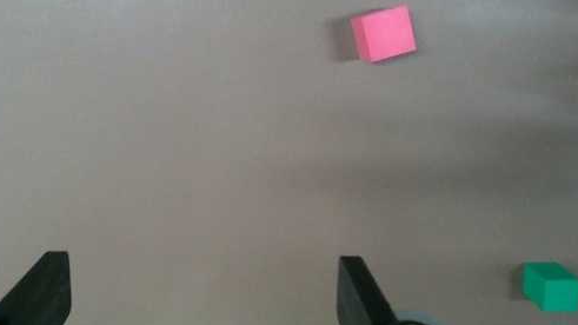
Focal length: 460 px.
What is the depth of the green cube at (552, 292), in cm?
66.1
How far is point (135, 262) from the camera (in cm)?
70.9
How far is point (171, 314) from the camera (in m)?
0.72
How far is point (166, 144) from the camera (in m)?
0.68
